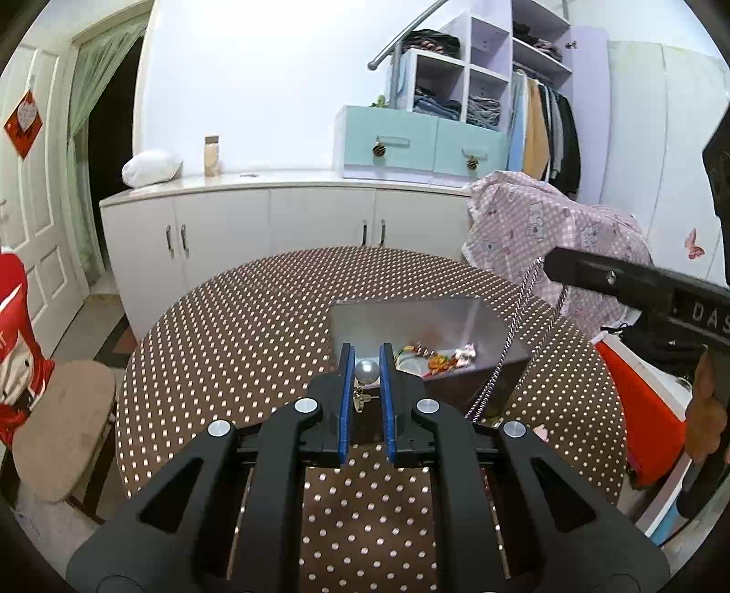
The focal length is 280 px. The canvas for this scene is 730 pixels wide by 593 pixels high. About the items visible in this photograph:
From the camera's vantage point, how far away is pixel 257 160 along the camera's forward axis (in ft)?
4.001

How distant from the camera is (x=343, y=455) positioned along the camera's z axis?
6.6 cm

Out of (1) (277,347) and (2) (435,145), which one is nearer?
(1) (277,347)

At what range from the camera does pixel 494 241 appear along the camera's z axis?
3.414 ft

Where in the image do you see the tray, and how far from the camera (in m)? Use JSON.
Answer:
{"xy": [483, 319], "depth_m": 0.244}

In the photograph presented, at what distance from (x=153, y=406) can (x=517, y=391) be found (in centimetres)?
33.2

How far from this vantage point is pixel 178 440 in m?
0.153

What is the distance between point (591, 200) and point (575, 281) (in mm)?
1515

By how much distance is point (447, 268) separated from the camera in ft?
1.568

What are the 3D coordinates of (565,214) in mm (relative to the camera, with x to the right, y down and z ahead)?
(598, -206, 681)

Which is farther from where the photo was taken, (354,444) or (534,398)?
(534,398)

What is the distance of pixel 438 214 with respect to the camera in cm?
106.0

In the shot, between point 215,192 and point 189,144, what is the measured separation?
23.14 inches

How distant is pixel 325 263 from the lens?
1.502 ft

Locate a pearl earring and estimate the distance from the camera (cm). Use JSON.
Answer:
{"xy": [367, 371], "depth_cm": 11.7}

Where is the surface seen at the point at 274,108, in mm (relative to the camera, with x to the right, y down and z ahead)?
(-443, -836, 1117)

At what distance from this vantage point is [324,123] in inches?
47.29

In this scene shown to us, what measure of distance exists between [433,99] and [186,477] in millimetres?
1251

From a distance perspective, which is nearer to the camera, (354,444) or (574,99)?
(354,444)
